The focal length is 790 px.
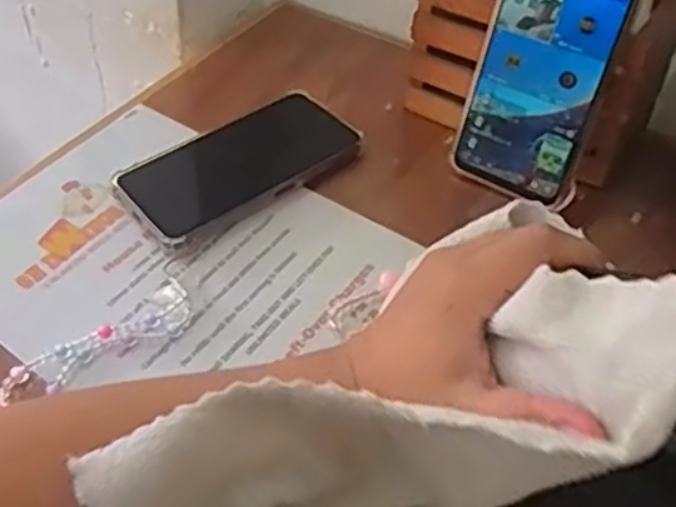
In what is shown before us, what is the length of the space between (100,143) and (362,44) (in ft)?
0.758

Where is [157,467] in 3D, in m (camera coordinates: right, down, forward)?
(-0.067, 0.078, 0.295)

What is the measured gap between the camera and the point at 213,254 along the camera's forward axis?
1.584ft

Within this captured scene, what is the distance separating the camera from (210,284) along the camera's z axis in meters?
0.469

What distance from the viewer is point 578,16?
459mm

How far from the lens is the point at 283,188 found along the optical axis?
514 mm

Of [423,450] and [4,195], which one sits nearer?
[423,450]

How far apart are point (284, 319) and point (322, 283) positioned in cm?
3.5

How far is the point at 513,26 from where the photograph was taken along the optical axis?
481 mm

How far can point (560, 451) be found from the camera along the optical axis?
249 mm

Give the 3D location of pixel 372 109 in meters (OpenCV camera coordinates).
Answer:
(0.025, -0.108, 0.587)

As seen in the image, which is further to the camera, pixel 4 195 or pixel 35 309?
pixel 4 195

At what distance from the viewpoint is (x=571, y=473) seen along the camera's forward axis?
0.277m

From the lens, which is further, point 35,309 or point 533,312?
point 35,309

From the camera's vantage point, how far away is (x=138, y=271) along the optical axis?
1.549 ft

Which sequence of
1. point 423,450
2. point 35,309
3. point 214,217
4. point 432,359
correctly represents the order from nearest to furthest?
point 423,450 → point 432,359 → point 35,309 → point 214,217

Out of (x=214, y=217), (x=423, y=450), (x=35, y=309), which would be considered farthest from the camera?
(x=214, y=217)

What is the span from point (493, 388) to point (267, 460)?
9.0 centimetres

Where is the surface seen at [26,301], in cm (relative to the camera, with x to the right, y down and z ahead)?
(-18.4, 2.8, 45.3)

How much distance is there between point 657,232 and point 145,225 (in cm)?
32.1

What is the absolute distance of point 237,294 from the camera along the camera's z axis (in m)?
0.466

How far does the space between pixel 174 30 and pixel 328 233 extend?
9.96 inches

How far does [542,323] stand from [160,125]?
0.350 meters
